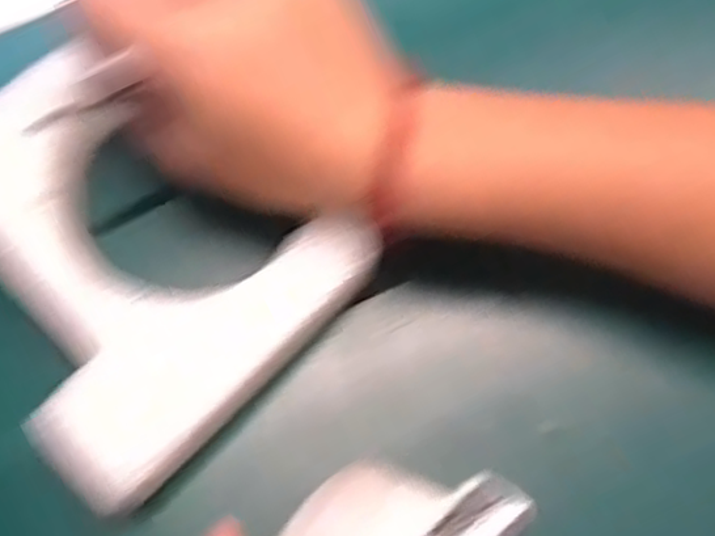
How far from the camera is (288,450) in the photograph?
34.8cm

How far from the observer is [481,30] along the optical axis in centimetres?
77.0

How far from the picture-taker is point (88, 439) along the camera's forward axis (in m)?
0.288

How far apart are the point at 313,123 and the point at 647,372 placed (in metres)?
0.186

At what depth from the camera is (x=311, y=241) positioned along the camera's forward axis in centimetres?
31.6

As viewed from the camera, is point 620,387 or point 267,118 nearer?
point 267,118

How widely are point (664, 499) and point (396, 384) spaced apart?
12.4cm

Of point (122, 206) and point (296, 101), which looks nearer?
point (296, 101)

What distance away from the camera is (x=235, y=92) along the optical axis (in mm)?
287

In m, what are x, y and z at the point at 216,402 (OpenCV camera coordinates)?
(-0.050, 0.048, 0.306)

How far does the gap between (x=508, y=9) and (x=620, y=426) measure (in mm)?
476

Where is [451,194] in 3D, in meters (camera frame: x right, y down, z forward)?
(0.032, -0.025, 0.295)

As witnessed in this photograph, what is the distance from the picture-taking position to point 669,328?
36.7 cm

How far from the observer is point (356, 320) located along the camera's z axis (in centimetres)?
35.2

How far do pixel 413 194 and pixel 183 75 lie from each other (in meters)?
0.088

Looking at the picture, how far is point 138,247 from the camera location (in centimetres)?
37.0

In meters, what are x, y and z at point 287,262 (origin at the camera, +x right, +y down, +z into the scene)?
(-0.026, -0.002, 0.315)

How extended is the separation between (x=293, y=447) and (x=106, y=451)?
0.085m

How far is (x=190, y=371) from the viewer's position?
0.305m
